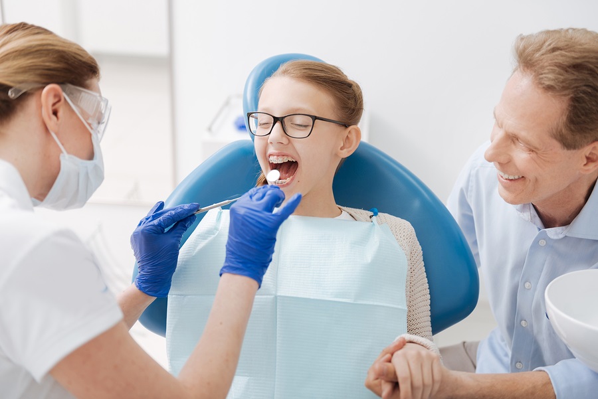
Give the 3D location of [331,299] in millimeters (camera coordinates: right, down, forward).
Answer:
(71, 215, 1226)

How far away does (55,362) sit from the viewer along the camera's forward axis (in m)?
0.76

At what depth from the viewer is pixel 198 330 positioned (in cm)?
124

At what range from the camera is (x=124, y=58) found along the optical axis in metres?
2.63

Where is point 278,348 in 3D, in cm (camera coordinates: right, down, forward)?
(-4, 32, 121)

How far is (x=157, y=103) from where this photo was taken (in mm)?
2689

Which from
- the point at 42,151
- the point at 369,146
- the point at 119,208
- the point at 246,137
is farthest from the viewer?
the point at 119,208

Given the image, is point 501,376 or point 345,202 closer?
point 501,376

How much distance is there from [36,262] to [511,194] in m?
1.00

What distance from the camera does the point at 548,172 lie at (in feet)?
4.10

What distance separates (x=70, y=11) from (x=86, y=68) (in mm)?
1817

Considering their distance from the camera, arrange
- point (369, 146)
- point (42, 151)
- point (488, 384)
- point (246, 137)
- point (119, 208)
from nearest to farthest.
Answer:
point (42, 151), point (488, 384), point (369, 146), point (246, 137), point (119, 208)

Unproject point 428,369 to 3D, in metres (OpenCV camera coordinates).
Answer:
(0.25, 0.33, 1.11)

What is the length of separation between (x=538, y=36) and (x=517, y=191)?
13.8 inches

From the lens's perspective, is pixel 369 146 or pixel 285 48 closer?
pixel 369 146

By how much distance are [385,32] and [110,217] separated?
1662 mm

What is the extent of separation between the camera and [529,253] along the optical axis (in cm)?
139

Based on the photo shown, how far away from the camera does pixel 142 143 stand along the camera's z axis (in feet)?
9.11

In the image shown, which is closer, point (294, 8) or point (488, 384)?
point (488, 384)

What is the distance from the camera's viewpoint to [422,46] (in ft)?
8.01

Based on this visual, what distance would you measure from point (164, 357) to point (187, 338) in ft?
4.38

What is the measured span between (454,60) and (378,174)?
1236 millimetres

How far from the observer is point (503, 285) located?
1.50 metres
